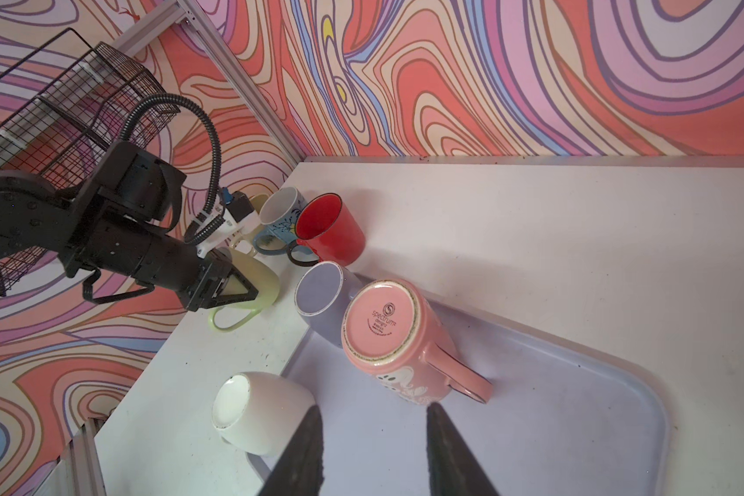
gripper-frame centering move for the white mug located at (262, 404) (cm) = 11 left, then 19 down
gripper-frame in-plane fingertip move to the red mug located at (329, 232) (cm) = 5 left, then 8 down
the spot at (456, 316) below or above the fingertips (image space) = above
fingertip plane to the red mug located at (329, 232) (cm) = 34
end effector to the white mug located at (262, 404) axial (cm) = 15
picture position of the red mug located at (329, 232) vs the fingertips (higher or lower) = higher
